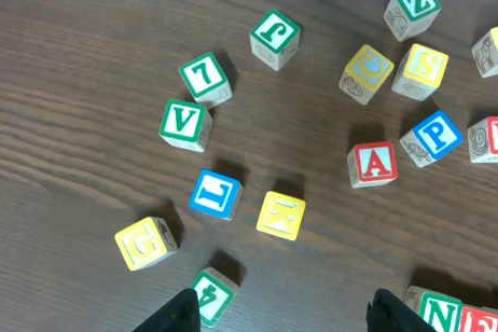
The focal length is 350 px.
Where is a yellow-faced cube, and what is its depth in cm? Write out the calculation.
Location: (146, 243)
Edge pixels: (122, 254), (169, 231)
Size in pixels = √((169 − 122)² + (254 − 231)²) = 52 px
Physical size ≈ 3.7 cm
Depth = focal length × physical size ÷ size in pixels = 350 × 3.7 ÷ 52 = 24.9 cm
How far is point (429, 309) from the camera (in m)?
0.25
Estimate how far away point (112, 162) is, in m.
0.29
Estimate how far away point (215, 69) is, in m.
0.27
